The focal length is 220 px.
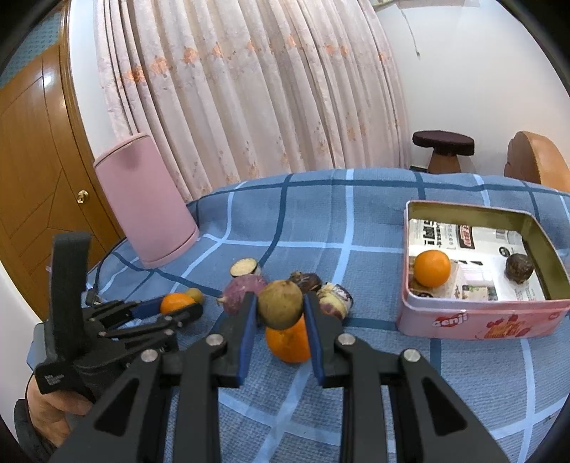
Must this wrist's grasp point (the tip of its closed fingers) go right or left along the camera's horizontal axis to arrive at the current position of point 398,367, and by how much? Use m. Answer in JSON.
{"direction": "right", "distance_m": 0.043}

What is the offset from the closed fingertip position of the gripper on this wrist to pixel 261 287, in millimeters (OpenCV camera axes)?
(-15, 1, 56)

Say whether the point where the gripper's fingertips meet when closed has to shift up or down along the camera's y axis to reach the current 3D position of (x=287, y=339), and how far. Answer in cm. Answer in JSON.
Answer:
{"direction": "down", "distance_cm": 3.2}

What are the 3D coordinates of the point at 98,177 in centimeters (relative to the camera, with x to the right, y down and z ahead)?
(-31.0, -11.4, 26.9)

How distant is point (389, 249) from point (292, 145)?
114.3 cm

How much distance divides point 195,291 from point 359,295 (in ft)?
0.603

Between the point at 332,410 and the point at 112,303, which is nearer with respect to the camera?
the point at 332,410

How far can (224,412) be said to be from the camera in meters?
0.131

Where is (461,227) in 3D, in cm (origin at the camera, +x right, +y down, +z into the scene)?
(23.4, -2.1, 20.5)

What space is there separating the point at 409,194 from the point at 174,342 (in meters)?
0.312

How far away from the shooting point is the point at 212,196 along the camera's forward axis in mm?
419

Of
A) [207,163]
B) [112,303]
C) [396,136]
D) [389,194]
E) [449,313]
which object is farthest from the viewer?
[396,136]

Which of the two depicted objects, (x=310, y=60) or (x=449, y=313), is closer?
(x=449, y=313)

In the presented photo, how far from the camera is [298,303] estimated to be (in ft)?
0.370

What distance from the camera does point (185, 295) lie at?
0.218 m

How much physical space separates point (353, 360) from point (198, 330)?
0.639 feet

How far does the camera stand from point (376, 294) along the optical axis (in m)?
0.195

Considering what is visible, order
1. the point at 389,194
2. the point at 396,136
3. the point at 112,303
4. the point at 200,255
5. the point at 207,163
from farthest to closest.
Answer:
the point at 396,136
the point at 207,163
the point at 200,255
the point at 389,194
the point at 112,303

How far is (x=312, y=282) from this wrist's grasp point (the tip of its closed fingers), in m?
0.069

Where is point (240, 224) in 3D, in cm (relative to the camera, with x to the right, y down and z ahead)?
(-6.4, -3.3, 36.7)

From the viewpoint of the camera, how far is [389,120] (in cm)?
164.9

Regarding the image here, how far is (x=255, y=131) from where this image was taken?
1.080 m

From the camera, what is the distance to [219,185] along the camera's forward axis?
3.449ft

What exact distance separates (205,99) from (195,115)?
0.309ft

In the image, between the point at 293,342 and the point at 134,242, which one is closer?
the point at 293,342

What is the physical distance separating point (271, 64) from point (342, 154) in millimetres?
781

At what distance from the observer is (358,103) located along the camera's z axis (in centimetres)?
140.2
